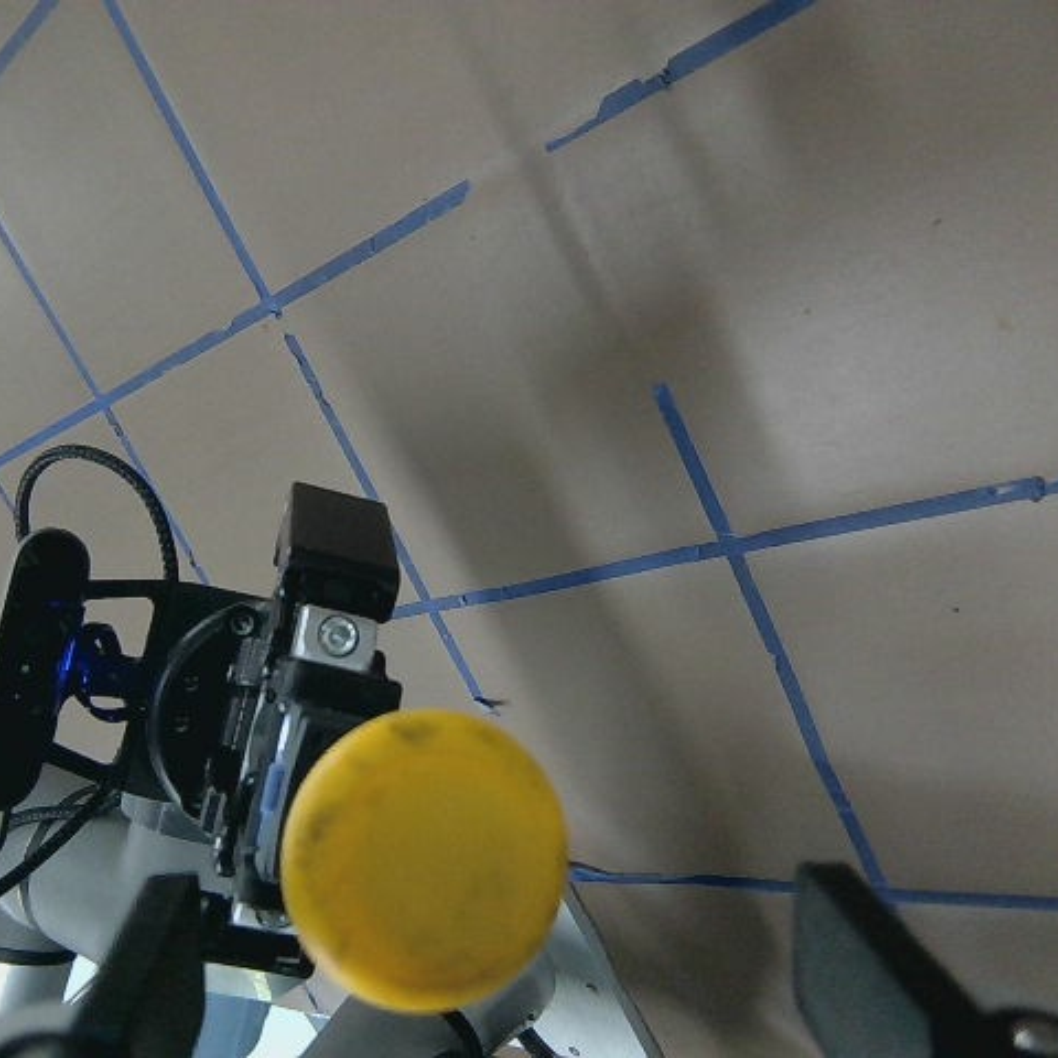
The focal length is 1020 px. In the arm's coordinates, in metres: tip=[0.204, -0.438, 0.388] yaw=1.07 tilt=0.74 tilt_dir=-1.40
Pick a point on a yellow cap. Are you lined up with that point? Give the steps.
Yellow cap: at (424, 854)
Where the gripper would land, going straight down: (977, 283)
Error right in the picture ≈ -0.010 m
Error up in the picture ≈ 0.008 m (measured parallel to the ground, though from here the point appears below the landing spot)
Picture right, in the arm's axes = (cos(yaw), sin(yaw)) = (cos(1.07), sin(1.07)) = (0.480, 0.877)
Picture up, in the arm's axes = (-sin(yaw), cos(yaw)) = (-0.877, 0.480)
Move = error right × picture right + error up × picture up = -0.010 × (0.480, 0.877) + 0.008 × (-0.877, 0.480) = (-0.012, -0.005) m
Target = tip + move = (0.204, -0.438) + (-0.012, -0.005) = (0.192, -0.443) m
Length of the move = √((-0.012)² + (-0.005)²) = 0.013 m
Lined up (within 0.02 m)? 0.013 < 0.02, so yes
